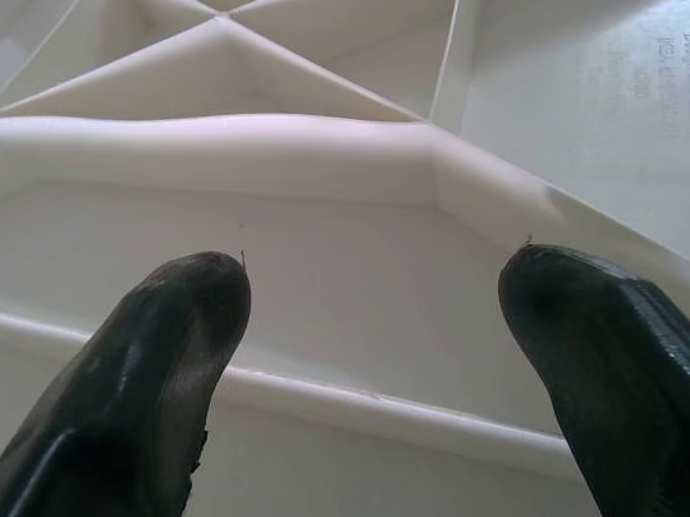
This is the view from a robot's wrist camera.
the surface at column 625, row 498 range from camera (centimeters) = 6.7
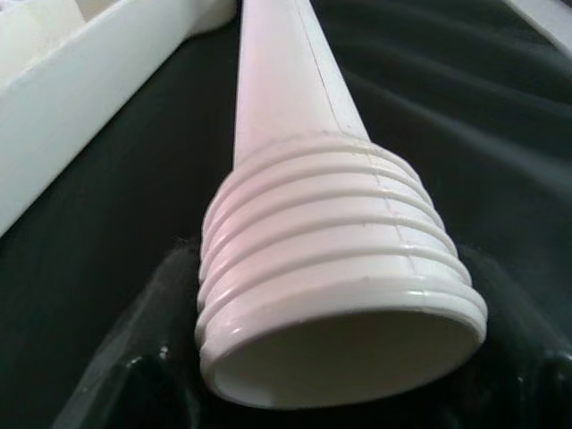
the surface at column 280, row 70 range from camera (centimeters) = 9.5
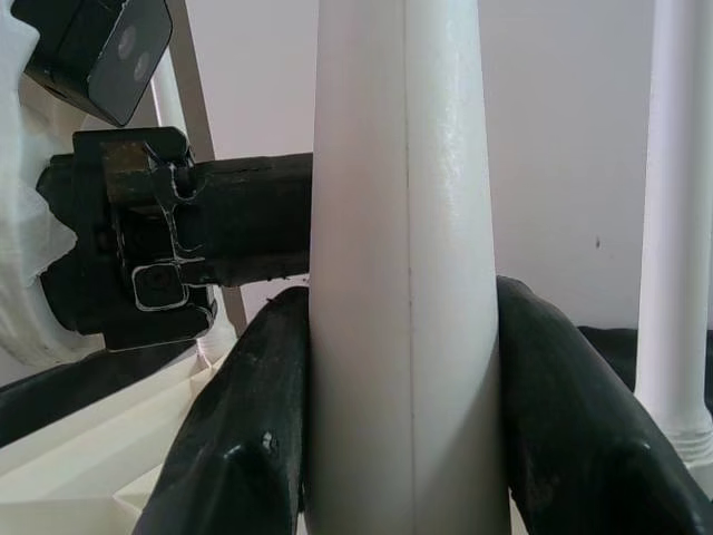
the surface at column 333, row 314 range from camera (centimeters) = 7.1
